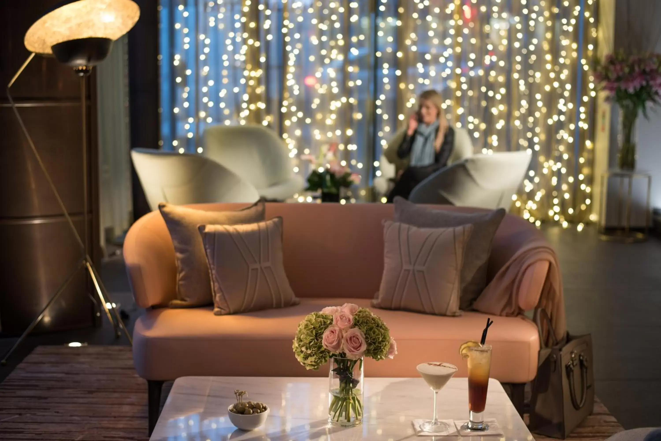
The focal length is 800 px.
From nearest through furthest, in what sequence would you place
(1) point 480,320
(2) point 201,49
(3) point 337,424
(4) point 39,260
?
(3) point 337,424 → (1) point 480,320 → (4) point 39,260 → (2) point 201,49

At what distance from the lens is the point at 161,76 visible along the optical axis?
781 centimetres

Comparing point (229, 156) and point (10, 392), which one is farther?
point (229, 156)

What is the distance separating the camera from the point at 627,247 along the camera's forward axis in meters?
6.85

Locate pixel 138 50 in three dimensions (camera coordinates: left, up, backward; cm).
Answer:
(180, 160, -750)

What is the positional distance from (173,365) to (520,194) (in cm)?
581

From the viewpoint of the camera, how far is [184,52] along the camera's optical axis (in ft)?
25.5

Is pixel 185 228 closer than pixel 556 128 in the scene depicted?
Yes

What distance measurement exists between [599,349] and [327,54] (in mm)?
4693

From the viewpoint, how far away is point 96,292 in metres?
4.34

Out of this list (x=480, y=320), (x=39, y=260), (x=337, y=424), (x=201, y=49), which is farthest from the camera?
(x=201, y=49)

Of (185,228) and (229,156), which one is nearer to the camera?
(185,228)

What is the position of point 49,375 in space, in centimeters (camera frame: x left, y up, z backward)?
(124, -68, -352)

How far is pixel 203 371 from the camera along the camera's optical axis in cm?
289

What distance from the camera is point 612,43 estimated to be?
7523mm

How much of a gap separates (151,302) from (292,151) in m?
5.01

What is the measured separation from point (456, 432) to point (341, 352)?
37 cm

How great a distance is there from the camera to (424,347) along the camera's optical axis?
9.45 feet

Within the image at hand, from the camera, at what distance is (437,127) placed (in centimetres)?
610

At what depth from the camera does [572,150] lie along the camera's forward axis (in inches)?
315

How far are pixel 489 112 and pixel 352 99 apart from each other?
54.0 inches

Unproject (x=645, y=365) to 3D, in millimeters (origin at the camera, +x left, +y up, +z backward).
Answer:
(-1502, -692, -3805)

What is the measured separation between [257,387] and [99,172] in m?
4.38
